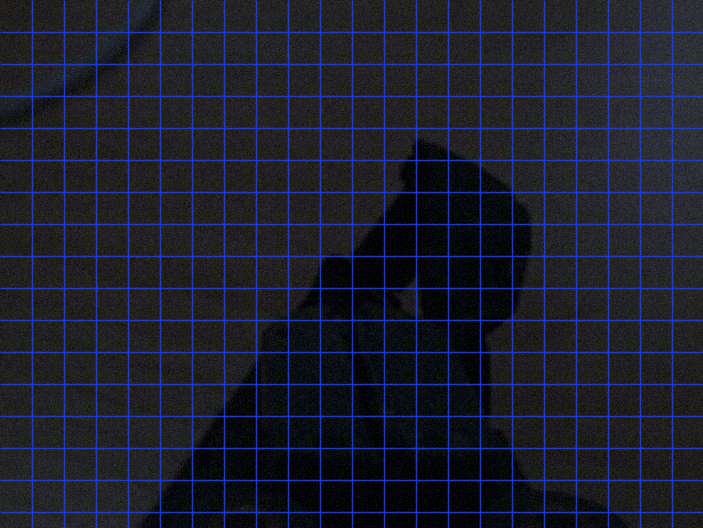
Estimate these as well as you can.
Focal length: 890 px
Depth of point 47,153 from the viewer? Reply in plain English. The camera is 22.0 centimetres from point 47,153.
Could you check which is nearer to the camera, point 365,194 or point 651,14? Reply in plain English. Going with point 365,194.
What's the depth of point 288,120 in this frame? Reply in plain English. Close to 22.5 centimetres.
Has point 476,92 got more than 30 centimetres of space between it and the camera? No.
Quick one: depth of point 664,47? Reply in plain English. Approximately 23.9 centimetres.
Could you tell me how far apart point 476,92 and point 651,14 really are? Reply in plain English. Somewhere around 5.7 centimetres.
